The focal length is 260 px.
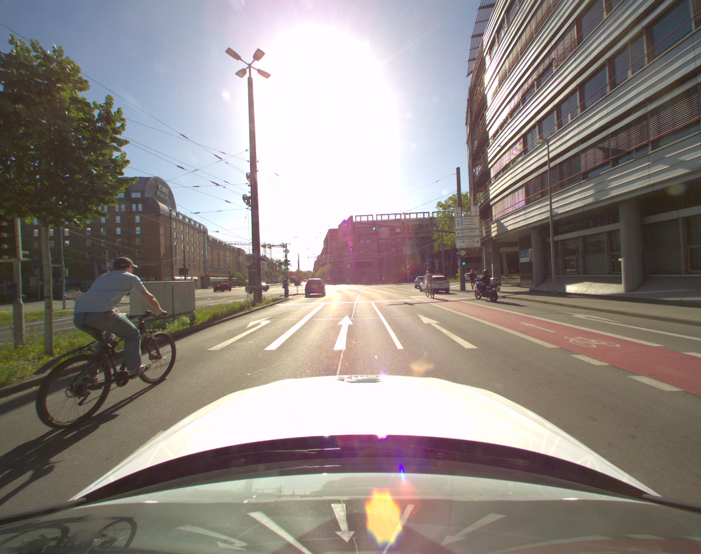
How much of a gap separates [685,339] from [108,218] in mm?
12606

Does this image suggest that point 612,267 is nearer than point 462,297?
Yes

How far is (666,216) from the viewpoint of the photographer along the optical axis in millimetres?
10446

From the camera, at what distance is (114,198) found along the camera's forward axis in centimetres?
551

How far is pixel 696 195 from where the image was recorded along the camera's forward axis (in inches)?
382

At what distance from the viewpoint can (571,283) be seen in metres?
14.9

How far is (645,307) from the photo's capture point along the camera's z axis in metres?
9.40

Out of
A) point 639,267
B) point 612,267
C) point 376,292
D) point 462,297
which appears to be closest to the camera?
point 639,267

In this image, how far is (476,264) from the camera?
253ft

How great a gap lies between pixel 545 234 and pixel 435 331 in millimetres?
15587

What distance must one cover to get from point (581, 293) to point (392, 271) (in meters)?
63.5

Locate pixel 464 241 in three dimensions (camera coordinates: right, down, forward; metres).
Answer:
(10.15, -3.06, 24.40)

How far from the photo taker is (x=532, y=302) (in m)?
13.0

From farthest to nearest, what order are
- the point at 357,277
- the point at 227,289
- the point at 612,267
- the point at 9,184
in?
1. the point at 357,277
2. the point at 227,289
3. the point at 612,267
4. the point at 9,184

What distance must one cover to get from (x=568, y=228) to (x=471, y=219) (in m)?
9.18

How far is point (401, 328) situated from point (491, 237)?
23.5 metres

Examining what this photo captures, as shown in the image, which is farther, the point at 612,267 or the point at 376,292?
the point at 376,292

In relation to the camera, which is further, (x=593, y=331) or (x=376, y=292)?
(x=376, y=292)

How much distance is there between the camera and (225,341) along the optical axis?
644 centimetres

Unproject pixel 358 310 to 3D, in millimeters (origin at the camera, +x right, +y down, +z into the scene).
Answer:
(129, 1587, 11918)

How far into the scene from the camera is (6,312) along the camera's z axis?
16208 millimetres

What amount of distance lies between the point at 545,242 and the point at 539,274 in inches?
88.7

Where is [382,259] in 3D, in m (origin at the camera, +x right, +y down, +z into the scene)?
(8.00, -4.61, 78.65)
